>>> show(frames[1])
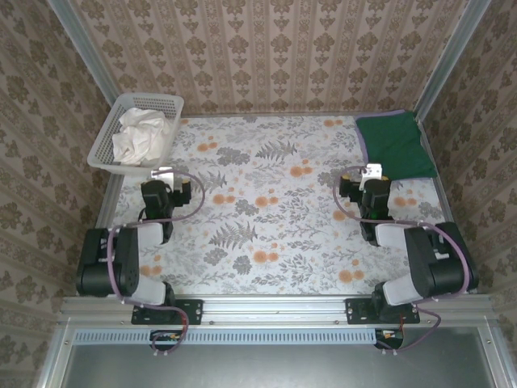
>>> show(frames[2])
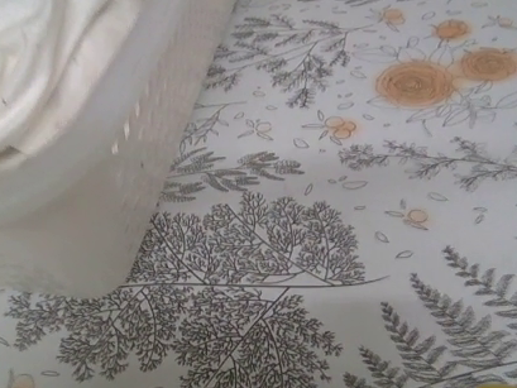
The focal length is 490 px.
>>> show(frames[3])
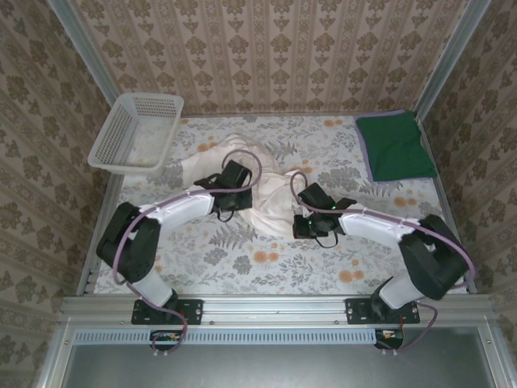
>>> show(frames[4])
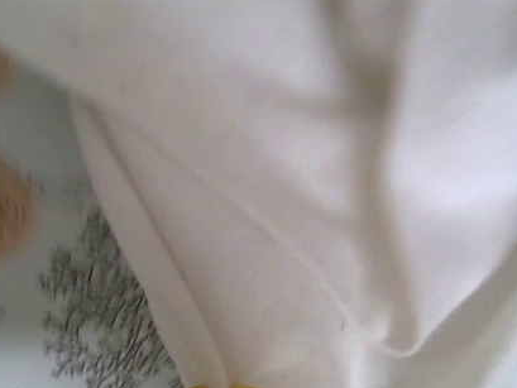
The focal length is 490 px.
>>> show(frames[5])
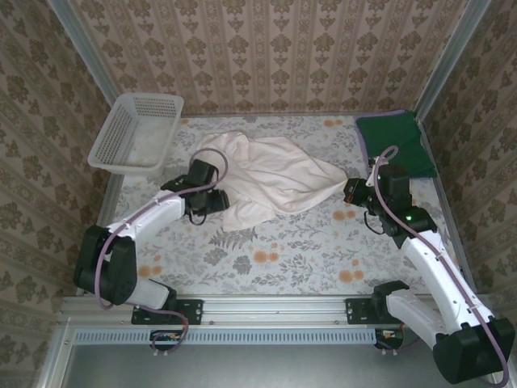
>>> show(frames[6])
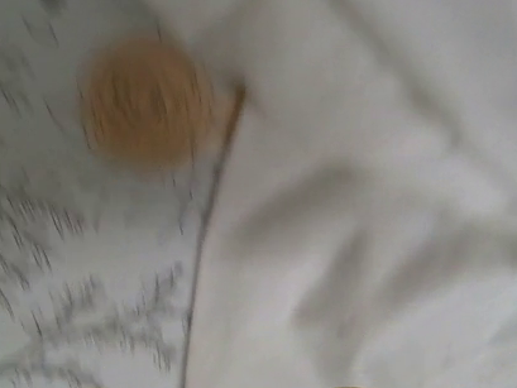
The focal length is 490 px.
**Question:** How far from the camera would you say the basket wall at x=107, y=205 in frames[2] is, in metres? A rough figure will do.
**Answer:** approximately 0.16 m

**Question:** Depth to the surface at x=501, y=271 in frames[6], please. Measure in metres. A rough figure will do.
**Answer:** approximately 0.20 m

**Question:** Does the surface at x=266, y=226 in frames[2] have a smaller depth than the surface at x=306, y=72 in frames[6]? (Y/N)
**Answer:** N

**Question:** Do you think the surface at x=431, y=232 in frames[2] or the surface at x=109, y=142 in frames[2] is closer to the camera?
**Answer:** the surface at x=109, y=142 in frames[2]

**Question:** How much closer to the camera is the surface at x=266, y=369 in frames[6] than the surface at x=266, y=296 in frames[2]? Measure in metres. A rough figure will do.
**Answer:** 0.04 m

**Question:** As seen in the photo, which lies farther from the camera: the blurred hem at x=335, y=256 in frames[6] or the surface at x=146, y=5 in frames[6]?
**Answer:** the blurred hem at x=335, y=256 in frames[6]

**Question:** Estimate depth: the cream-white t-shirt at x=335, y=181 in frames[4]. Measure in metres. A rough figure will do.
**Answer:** approximately 0.15 m

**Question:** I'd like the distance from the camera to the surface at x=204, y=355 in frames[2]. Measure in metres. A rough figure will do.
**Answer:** approximately 0.19 m

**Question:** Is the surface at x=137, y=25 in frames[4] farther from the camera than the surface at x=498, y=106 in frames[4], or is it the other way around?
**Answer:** the surface at x=498, y=106 in frames[4]

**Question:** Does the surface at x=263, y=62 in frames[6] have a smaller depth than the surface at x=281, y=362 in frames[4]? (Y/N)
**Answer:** N

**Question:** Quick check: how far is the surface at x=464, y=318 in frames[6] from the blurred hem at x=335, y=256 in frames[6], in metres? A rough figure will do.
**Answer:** approximately 0.06 m

